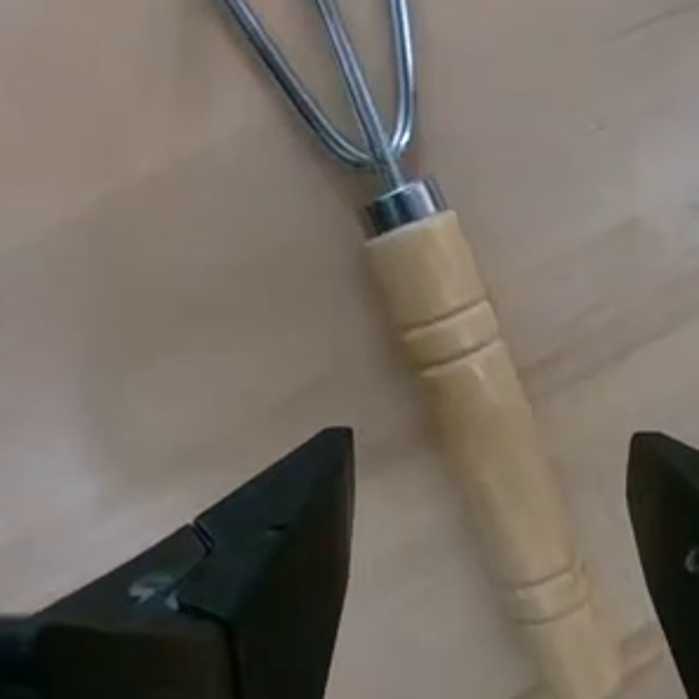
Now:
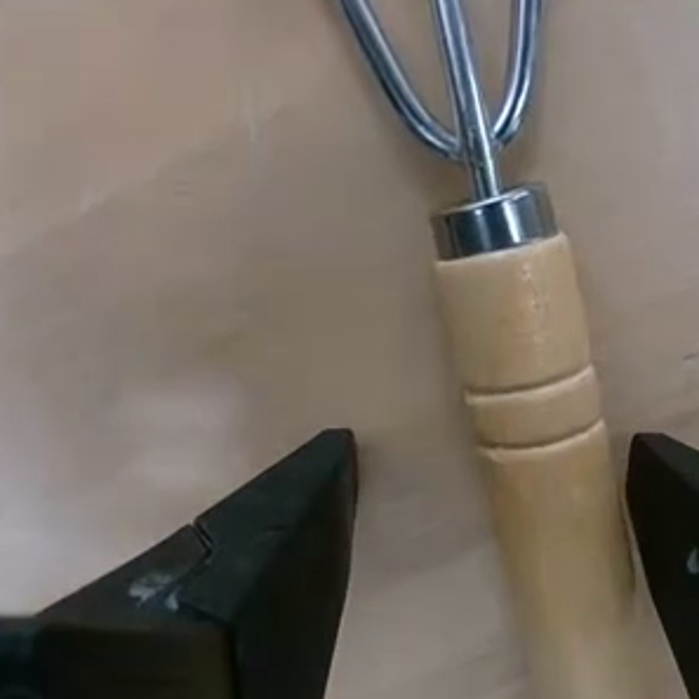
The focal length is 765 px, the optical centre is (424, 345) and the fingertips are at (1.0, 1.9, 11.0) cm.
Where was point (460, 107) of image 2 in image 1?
[366, 134]
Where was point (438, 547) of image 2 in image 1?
[386, 457]
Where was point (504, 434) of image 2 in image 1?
[432, 354]
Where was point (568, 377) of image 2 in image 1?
[470, 307]
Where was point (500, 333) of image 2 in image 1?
[418, 283]
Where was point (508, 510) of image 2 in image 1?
[442, 415]
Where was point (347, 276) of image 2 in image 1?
[288, 260]
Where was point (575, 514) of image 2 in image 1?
[495, 411]
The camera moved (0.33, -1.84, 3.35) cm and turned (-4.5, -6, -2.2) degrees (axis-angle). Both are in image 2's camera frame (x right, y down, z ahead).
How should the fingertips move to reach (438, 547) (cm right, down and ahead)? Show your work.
Match in image 1: (386, 457)
Lens distortion: small
Without the rotation = (386, 457) rotated by (4.5, 6, 2.2) degrees = (463, 396)
Parallax in y = 396 − 547 = -151 px
Pixels from centre = 396 − 345 = 51 px
Depth = (focal length × move down − pixels from centre × move ahead) ÷ parallax = (765 × (-1.84) − 51 × 3.35) ÷ (-151) = (-1407.6 − 170.85) ÷ (-151) = -1578.45 ÷ (-151) = 10.5 cm
Right of the camera = (x − centre x) × depth ÷ focal length = (438 − 424) × 10.5 ÷ 765 = 0.2 cm
Down from the camera = (y − centre y) × depth ÷ focal length = (547 − 345) × 10.5 ÷ 765 = 2.8 cm
From the fingertips = (right, down, depth) − fingertips = (0.2, 2.8, 10.5) − (1.0, 1.9, 11.0) = (-0.8, 0.9, -0.5) cm
Between the fingers? yes
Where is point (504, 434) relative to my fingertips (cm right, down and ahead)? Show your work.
Match in image 1: (432, 354)
Lens distortion: small
Without the rotation = (432, 354) rotated by (4.5, 6, 2.2) degrees = (513, 296)
Parallax in y = 296 − 434 = -138 px
Pixels from centre = 296 − 345 = -49 px
Depth = (focal length × move down − pixels from centre × move ahead) ÷ parallax = (765 × (-1.84) − (-49) × 3.35) ÷ (-138) = (-1407.6 − (-164.15)) ÷ (-138) = -1243.45 ÷ (-138) = 9.0 cm
Right of the camera = (x − centre x) × depth ÷ focal length = (504 − 424) × 9.0 ÷ 765 = 0.9 cm
Down from the camera = (y − centre y) × depth ÷ focal length = (434 − 345) × 9.0 ÷ 765 = 1.0 cm
From the fingertips = (right, down, depth) − fingertips = (0.9, 1.0, 9.0) − (1.0, 1.9, 11.0) = (-0.1, -0.9, -2.0) cm
Between the fingers? maybe
